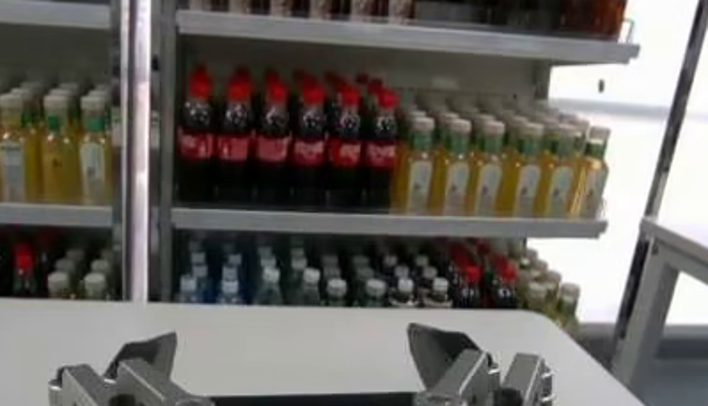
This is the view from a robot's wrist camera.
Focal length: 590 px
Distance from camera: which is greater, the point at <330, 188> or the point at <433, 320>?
The point at <330, 188>, I'd say.

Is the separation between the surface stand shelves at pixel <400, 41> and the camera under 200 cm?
Yes.

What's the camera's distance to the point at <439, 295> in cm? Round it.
I'd estimate 123 cm.

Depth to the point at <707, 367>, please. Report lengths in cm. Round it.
About 226 cm.

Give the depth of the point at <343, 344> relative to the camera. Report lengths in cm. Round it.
Around 55 cm.

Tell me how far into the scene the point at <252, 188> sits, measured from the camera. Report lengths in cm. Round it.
About 113 cm.

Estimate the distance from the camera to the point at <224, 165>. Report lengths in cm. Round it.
110 cm from the camera.

